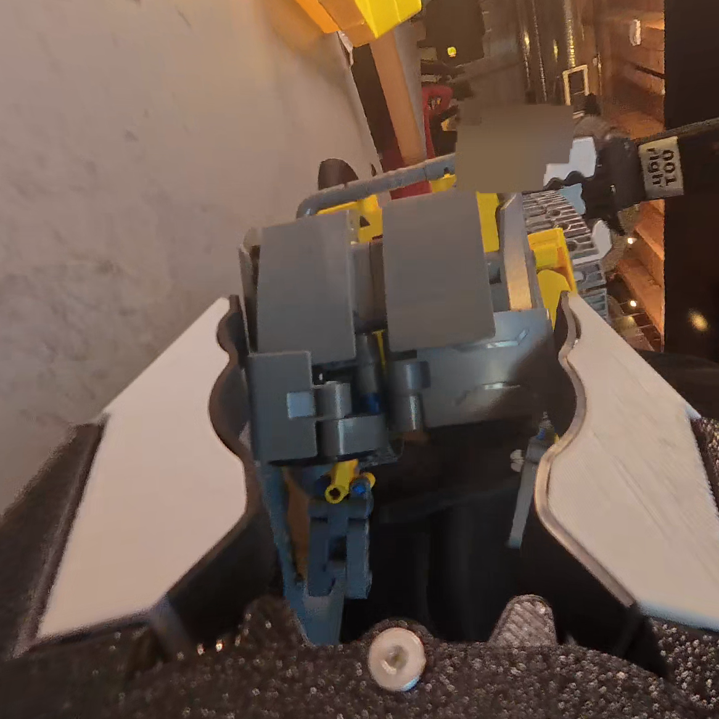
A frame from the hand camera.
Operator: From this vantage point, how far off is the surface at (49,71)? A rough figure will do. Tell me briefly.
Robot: The surface at (49,71) sits about 6in away.
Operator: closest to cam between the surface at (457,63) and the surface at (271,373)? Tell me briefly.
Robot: Going with the surface at (271,373).
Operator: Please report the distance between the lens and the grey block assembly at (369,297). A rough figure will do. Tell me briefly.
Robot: Roughly 5in.
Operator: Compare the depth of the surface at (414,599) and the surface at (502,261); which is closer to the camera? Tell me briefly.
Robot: The surface at (502,261) is closer to the camera.
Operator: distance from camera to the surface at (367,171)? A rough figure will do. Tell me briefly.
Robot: Approximately 23in.
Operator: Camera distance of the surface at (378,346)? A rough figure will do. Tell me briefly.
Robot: It's about 5in away.
